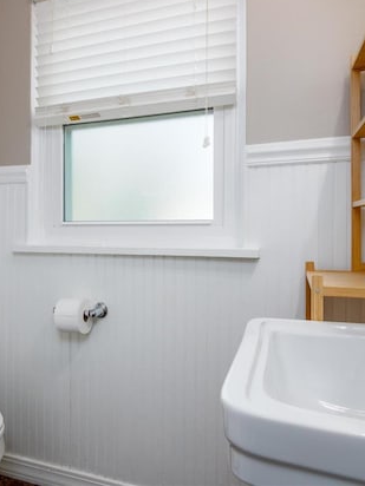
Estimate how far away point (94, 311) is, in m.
1.467
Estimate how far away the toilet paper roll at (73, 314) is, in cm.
142.6
